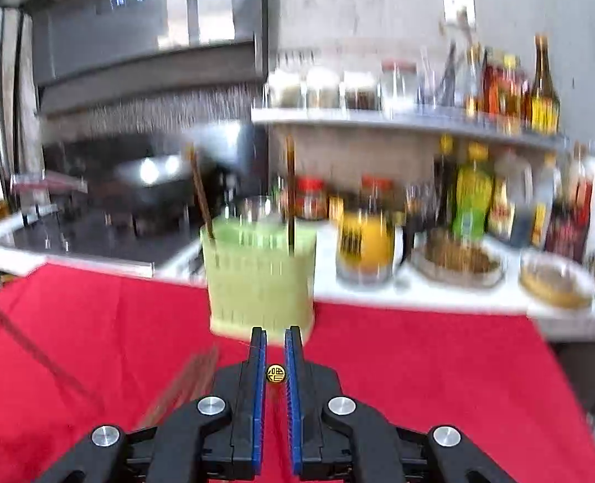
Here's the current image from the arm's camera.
In this image, the depth of the spot at 299,67 is roughly 818 mm.
In this image, the depth of the spot at 52,105 is roughly 938 mm.
In this image, the depth of the spot at 212,112 is roughly 901 mm.
In this image, the depth of the spot at 305,24 is roughly 769 mm.
In this image, the depth of the spot at 97,394 is roughly 318 mm.
In this image, the depth of the spot at 128,376 is roughly 354 mm.
From the spot at 305,24 to the spot at 128,376 it is 878 mm.
The spot at 130,197 lies at a distance from the spot at 299,67 of about 538 mm.
